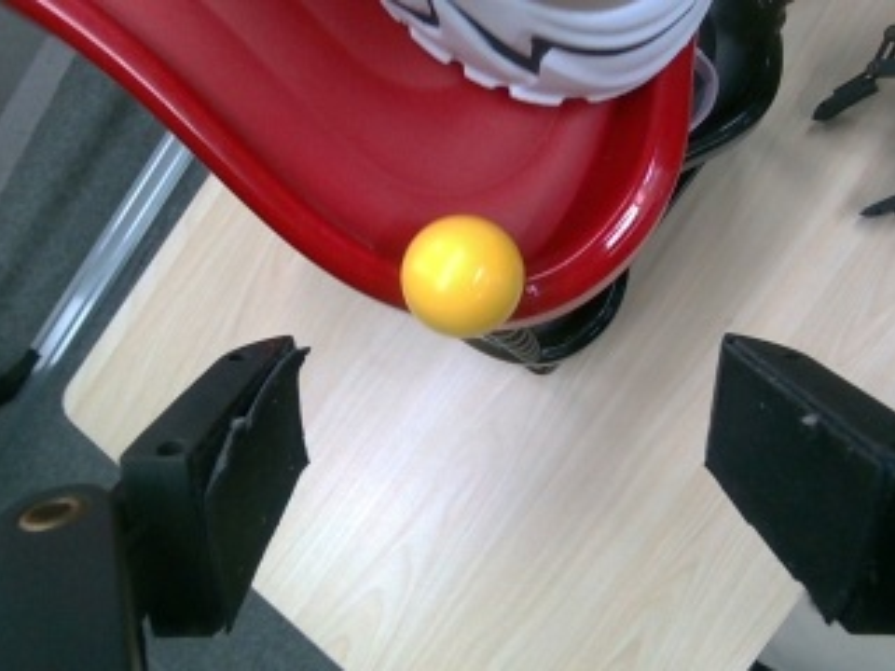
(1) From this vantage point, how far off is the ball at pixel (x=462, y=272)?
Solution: Somewhere near 14.7 centimeters.
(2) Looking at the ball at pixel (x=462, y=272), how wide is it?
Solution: Probably around 3.1 centimeters.
